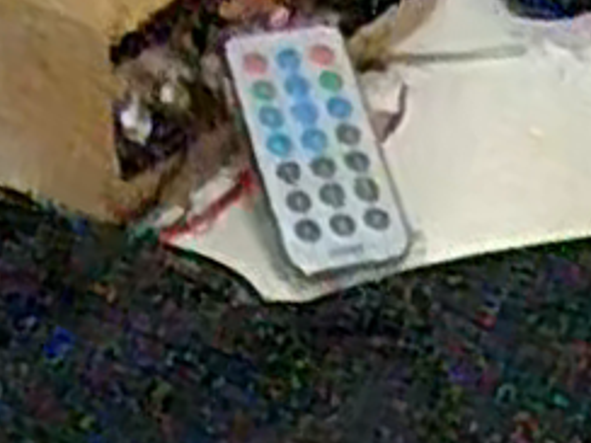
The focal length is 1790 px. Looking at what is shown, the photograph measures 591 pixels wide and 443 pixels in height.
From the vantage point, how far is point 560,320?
1.376 feet

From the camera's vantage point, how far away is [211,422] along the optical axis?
15.74 inches

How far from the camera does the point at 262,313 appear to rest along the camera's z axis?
42.0 centimetres

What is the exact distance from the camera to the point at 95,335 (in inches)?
16.39

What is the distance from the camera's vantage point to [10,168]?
0.56 m

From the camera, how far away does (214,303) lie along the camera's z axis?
0.43 metres

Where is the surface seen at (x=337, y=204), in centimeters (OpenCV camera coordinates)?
(1.3, -0.5, 53.4)

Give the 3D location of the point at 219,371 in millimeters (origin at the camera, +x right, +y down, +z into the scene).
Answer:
(-17, 34, 409)

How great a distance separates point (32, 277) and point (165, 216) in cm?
12.6

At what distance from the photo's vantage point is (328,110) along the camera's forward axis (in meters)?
0.55

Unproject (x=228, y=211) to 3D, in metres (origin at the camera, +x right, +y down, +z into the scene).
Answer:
(-0.021, -0.003, 0.557)

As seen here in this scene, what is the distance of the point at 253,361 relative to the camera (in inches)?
16.13

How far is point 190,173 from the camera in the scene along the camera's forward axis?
0.56 metres
